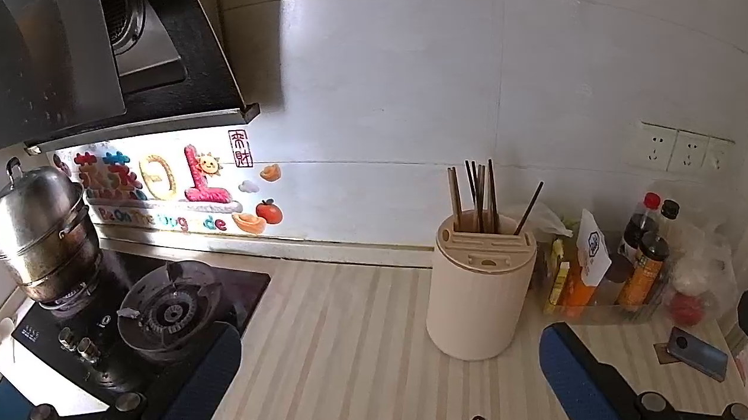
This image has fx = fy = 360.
Prompt: If the camera pans right, does the phone leave the frame earlier or later than whatever is at the centre right now?
Response: later

Prompt: Sliding the camera sideways to centre the phone, which way should it move, right or left?
Response: right

